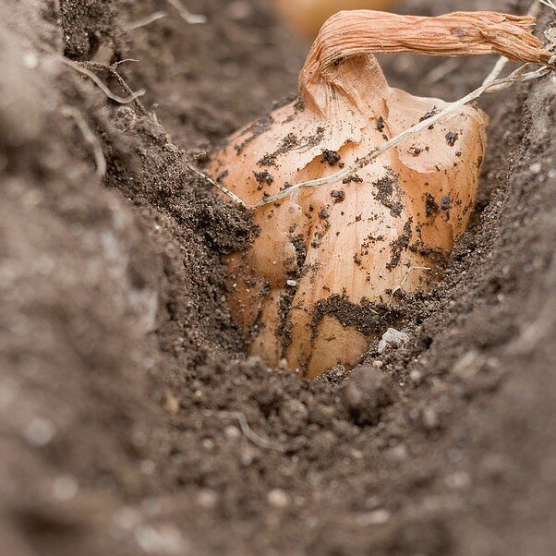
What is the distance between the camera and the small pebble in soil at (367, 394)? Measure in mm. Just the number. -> 116
